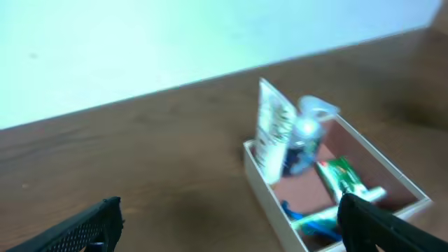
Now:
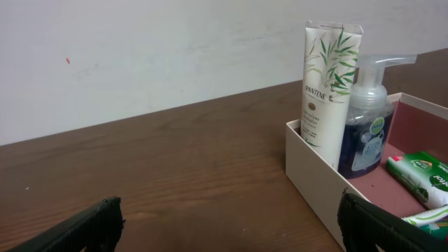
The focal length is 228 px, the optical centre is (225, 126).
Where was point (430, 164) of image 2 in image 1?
[343, 170]
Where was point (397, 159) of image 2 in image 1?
[323, 164]
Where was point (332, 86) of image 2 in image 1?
[274, 136]
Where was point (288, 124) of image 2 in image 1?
[245, 145]
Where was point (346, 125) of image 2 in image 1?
[289, 149]
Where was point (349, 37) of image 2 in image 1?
[286, 110]
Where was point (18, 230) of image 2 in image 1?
[32, 225]
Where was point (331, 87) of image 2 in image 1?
[274, 136]
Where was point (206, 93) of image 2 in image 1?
[178, 80]
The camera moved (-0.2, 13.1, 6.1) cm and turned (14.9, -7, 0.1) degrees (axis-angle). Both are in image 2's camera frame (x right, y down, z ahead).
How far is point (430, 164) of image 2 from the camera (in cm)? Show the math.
Match in image 1: (343, 170)
Lens distortion: small
Without the rotation = (343, 170) rotated by (-14.9, 7, -0.1) degrees = (395, 243)
Parallax in y = 243 − 164 = 79 px
Pixels from centre = 243 − 126 = 117 px
Depth = (focal length × move down − pixels from centre × move ahead) ÷ parallax = (228 × 13.1 − 117 × 6.1) ÷ 79 = (2986.8 − 713.7) ÷ 79 = 2273.1 ÷ 79 = 28.8 cm
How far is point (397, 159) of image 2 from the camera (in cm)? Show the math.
Match in image 1: (323, 164)
Lens distortion: small
Without the rotation = (323, 164) rotated by (-14.9, 7, -0.1) degrees = (369, 234)
Parallax in y = 234 − 159 = 75 px
Pixels from centre = 234 − 126 = 108 px
Depth = (focal length × move down − pixels from centre × move ahead) ÷ parallax = (228 × 13.1 − 108 × 6.1) ÷ 75 = (2986.8 − 658.8) ÷ 75 = 2328 ÷ 75 = 31.0 cm
